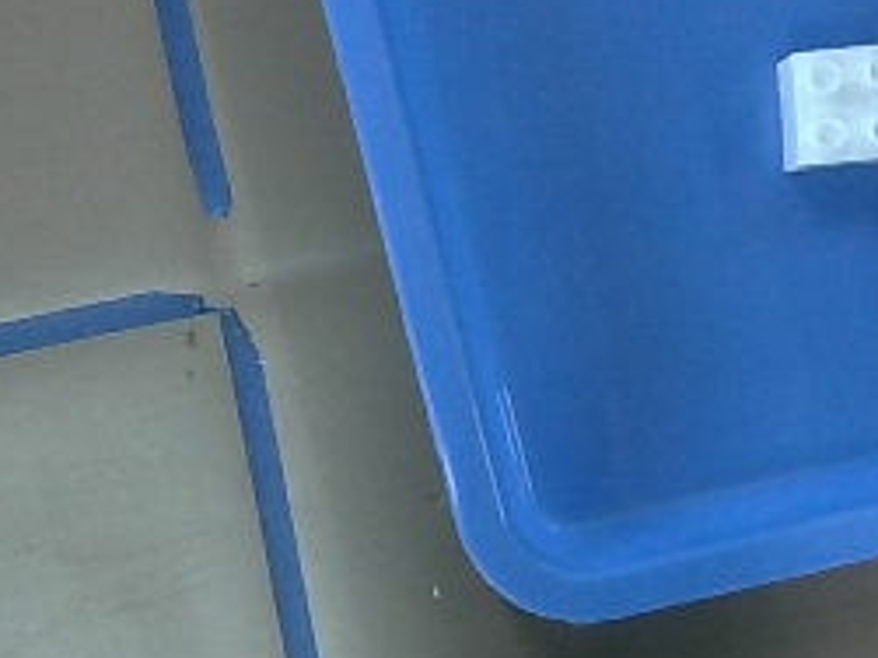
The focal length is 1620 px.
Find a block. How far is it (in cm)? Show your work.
Location: (841, 96)
Edges: (840, 51), (851, 162)
Size in the image = √((851 - 840)² + (162 - 51)²) = 112 px
Real size ≈ 3.2 cm
Depth = focal length × real size / size in the image = 1620 × 3.2 / 112 = 46.3 cm
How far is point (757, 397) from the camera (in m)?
0.489
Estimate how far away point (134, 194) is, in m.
0.496
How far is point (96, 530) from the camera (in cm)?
50.5
